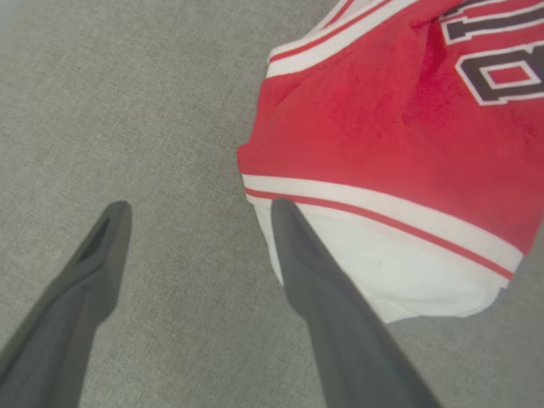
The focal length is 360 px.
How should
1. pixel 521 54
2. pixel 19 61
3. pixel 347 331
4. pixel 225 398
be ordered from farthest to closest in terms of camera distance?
pixel 19 61
pixel 225 398
pixel 521 54
pixel 347 331

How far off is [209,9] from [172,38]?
3.3cm

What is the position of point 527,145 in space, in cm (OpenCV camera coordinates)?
(11.6, -2.7, 17.4)

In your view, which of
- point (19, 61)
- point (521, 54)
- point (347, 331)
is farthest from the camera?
point (19, 61)

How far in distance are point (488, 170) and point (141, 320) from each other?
20.2 centimetres

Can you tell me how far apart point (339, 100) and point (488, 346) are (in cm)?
16.4

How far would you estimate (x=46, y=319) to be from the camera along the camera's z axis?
0.205 feet

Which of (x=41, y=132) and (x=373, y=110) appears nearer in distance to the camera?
(x=373, y=110)

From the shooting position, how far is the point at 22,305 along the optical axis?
8.52 inches

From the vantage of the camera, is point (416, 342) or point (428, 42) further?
point (416, 342)

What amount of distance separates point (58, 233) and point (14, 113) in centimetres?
10.6

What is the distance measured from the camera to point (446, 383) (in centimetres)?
21.4

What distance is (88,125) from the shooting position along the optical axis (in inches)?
9.06

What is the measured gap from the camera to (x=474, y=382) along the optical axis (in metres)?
0.216

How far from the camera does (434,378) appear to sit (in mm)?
213

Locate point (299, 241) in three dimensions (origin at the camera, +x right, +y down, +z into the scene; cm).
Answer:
(0.6, 0.9, 8.8)

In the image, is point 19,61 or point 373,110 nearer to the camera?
point 373,110

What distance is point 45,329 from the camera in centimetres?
6.1

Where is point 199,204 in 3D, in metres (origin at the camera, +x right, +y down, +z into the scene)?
(-0.046, 0.000, 0.219)

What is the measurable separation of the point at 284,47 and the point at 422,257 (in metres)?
0.137

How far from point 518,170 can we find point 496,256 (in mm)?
41

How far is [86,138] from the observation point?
0.229m

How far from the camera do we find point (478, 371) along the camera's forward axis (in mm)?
217
